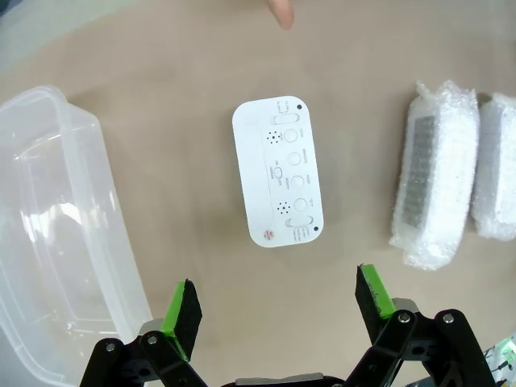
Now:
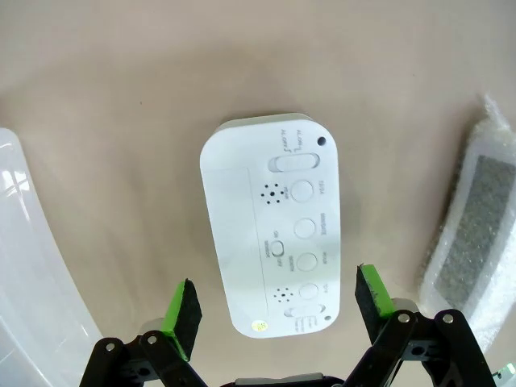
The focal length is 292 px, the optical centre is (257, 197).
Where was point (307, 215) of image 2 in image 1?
[294, 150]
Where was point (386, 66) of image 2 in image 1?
[343, 71]
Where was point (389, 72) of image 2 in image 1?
[345, 75]
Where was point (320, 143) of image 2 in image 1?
[298, 108]
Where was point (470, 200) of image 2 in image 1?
[412, 148]
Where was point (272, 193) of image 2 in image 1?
[273, 137]
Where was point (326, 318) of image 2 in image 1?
[315, 228]
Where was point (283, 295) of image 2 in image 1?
[283, 208]
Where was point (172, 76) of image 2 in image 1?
[212, 83]
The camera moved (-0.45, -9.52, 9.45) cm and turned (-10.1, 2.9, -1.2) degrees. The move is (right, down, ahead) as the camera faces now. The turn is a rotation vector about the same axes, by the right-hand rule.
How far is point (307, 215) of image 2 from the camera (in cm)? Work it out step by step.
In image 1: (294, 150)
Lens distortion: small
With the camera's turn undone = (294, 150) rotated by (10.1, -2.9, 1.2) degrees = (282, 96)
Shift in y = 96 - 215 = -119 px
Pixels from centre = 96 - 197 = -101 px
Depth = (focal length * move down - pixels from centre * move ahead) / shift = (292 * (-9.52) - (-101) * 9.45) / (-119) = (-2779.84 - (-954.45)) / (-119) = -1825.39 / (-119) = 15.3 cm
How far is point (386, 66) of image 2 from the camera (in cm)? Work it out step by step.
In image 1: (343, 71)
Lens distortion: too large to triangulate
Depth: about 17.0 cm
